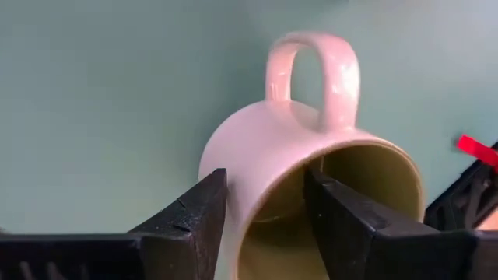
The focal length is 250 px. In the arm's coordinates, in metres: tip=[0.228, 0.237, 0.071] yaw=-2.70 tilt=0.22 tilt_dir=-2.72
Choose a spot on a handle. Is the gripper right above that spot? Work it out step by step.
Handle: at (312, 74)
Spot straight below the gripper: (241, 129)
Gap right in the image ≈ 0.052 m
Gap up in the image ≈ 0.036 m
Image right, in the arm's axes = (cos(yaw), sin(yaw)) = (cos(-2.70), sin(-2.70)) = (-0.904, -0.427)
Image up, in the arm's axes = (-sin(yaw), cos(yaw)) = (0.427, -0.904)
Move = gap right × image right + gap up × image up = 0.052 × (-0.904, -0.427) + 0.036 × (0.427, -0.904) = (-0.032, -0.055) m
Target = tip + move = (0.228, 0.237) + (-0.032, -0.055) = (0.196, 0.182) m
Length of the move = √((-0.032)² + (-0.055)²) = 0.064 m
Lined up (within 0.02 m)? 0.064 ≥ 0.02, so no
